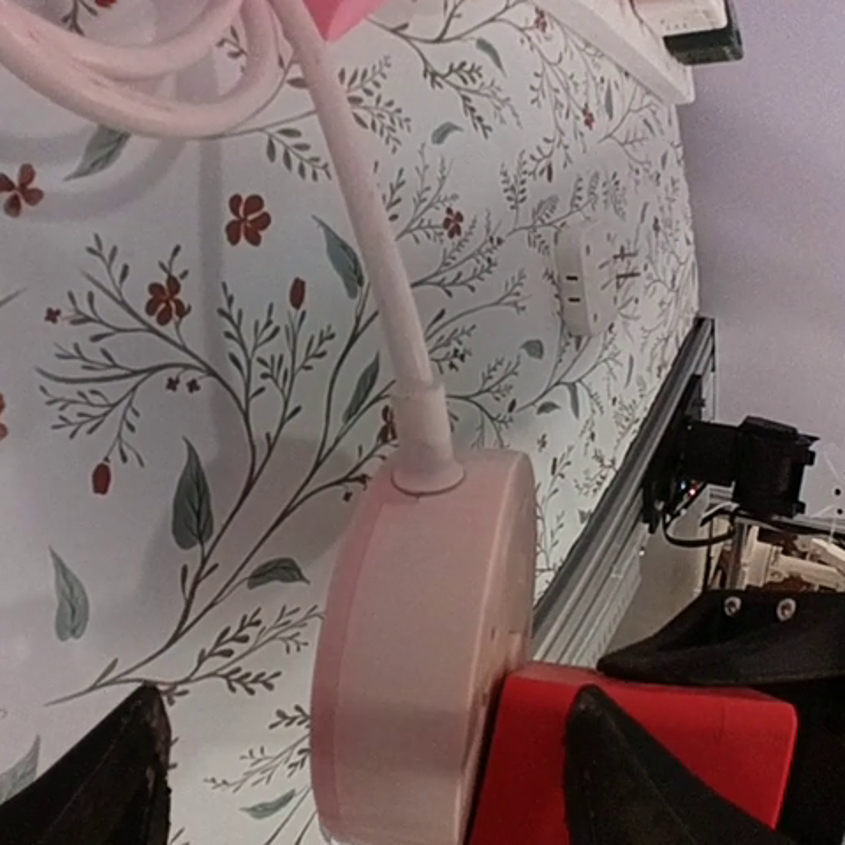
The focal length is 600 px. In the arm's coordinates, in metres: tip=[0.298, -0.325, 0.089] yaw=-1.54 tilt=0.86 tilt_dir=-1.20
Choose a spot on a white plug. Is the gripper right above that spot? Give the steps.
White plug: at (585, 250)
Spot straight below the gripper: (368, 724)
Offset right in the image ≈ 0.253 m
Offset up in the image ≈ 0.103 m
Image right, in the arm's axes = (cos(yaw), sin(yaw)) = (cos(-1.54), sin(-1.54)) = (0.031, -1.000)
Image up, in the arm's axes = (-sin(yaw), cos(yaw)) = (1.000, 0.031)
Move = offset right * image right + offset up * image up = 0.253 * (0.031, -1.000) + 0.103 * (1.000, 0.031) = (0.111, -0.250) m
Goal = tip + move = (0.298, -0.325) + (0.111, -0.250) = (0.409, -0.575) m
Length of the move = sqrt(0.111^2 + (-0.250)^2) = 0.274 m
Lined up (within 0.02 m)? 0.274 >= 0.02, so no
